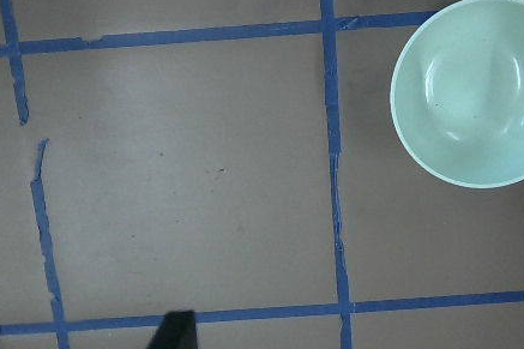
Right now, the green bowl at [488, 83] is 12.5 in from the gripper tips.
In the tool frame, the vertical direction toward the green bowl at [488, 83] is up.
